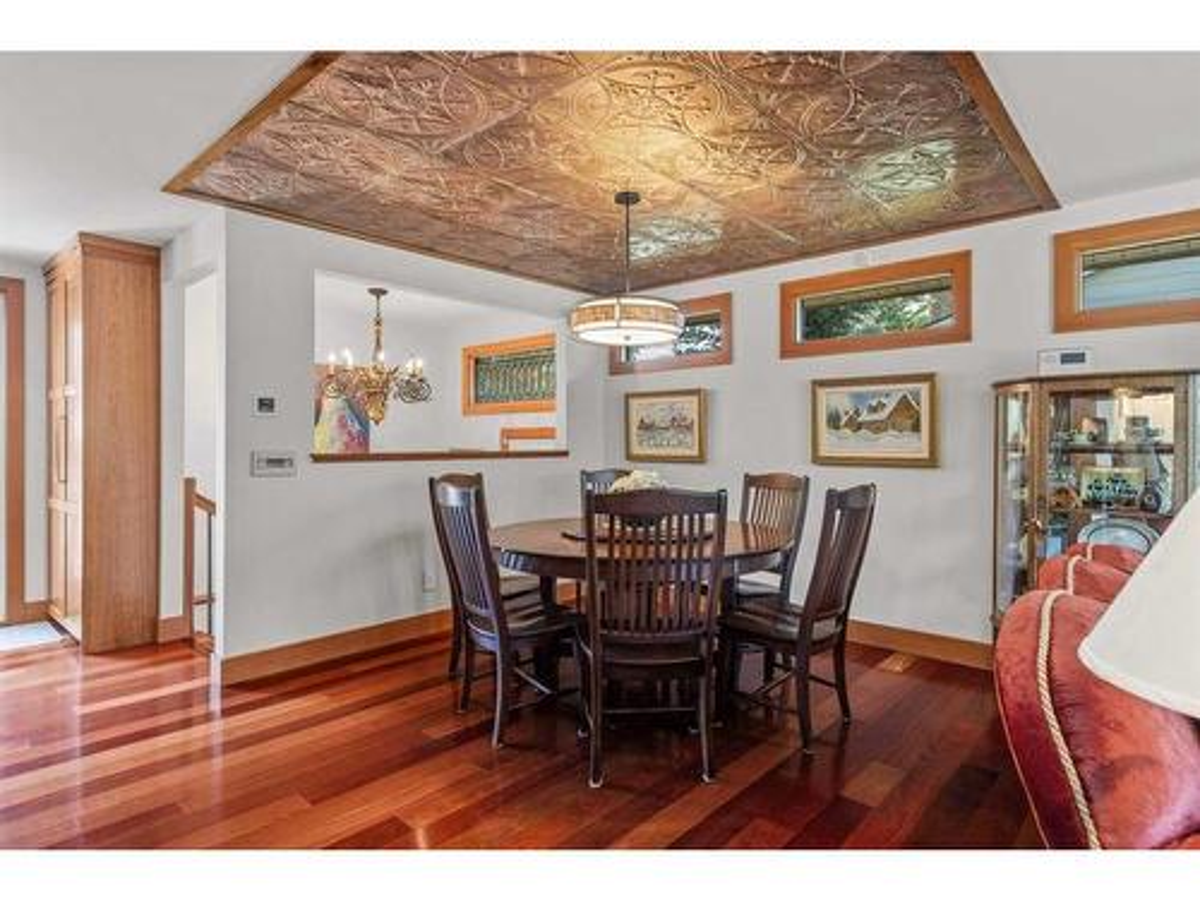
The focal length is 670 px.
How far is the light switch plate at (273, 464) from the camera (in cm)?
340.6
